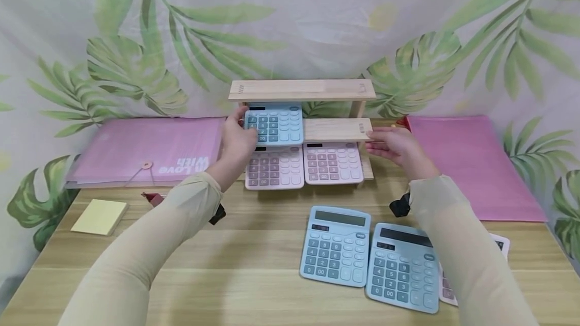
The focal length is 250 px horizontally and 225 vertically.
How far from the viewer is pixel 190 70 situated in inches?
21.16

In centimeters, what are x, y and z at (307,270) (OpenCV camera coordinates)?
(3.1, 21.5, 44.3)

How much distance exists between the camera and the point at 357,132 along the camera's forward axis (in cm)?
51.6

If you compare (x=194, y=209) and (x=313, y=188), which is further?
(x=313, y=188)

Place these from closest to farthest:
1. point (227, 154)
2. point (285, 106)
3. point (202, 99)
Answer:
point (227, 154), point (285, 106), point (202, 99)

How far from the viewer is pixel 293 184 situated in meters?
0.496

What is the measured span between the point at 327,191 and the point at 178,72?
430 mm

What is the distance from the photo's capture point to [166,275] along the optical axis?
18.07 inches

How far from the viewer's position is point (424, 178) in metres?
0.381

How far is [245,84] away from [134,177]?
0.349 m

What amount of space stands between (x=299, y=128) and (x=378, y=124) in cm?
30.6

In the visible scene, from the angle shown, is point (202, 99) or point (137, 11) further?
point (202, 99)

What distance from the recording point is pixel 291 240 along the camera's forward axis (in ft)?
1.577

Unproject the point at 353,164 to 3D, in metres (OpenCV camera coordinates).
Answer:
(0.133, 0.004, 0.512)

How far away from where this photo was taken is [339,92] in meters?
0.507

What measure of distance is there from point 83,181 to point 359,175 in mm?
618

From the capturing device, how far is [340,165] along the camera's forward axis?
20.20 inches

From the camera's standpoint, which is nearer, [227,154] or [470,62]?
[227,154]

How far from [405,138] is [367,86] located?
0.501 feet

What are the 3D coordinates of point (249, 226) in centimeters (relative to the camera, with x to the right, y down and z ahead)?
(-8.2, 14.4, 50.5)

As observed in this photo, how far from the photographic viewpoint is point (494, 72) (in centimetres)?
54.4

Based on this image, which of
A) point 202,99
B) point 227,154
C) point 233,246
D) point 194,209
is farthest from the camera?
point 202,99

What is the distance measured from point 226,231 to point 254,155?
181 mm
